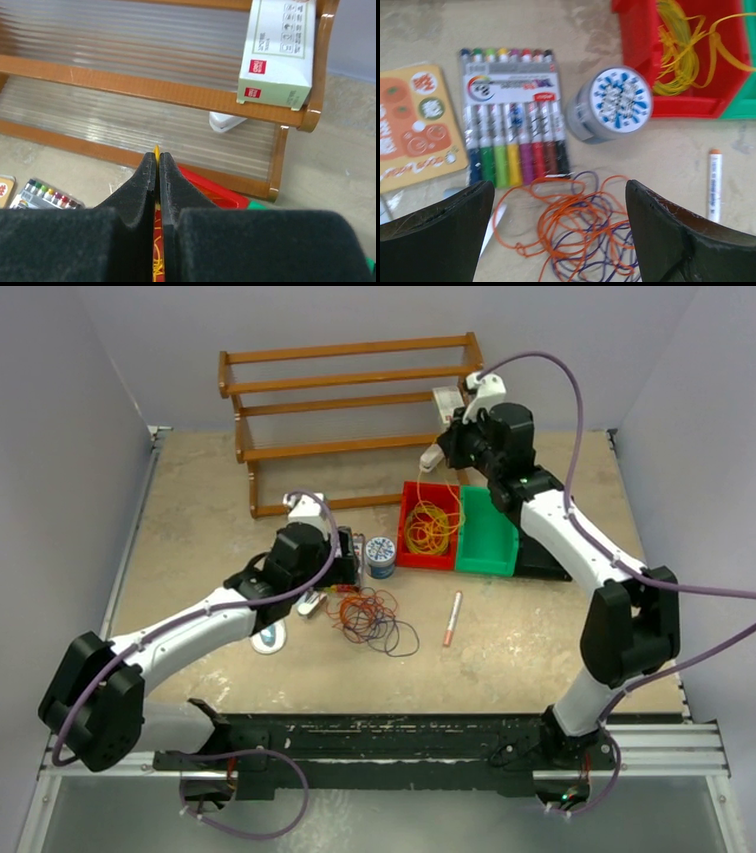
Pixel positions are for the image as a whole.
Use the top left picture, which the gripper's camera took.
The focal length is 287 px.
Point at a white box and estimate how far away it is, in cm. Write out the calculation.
Pixel: (278, 45)
Edge pixels: (245, 42), (313, 51)
Span in pixels = √((313 − 245)² + (51 − 42)²) = 69 px
Real span ≈ 5.5 cm
Depth = focal length × real span / span in pixels = 287 × 5.5 / 69 = 22.9 cm
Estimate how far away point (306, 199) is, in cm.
36.4
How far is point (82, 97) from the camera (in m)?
0.479
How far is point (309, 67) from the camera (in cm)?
22.3
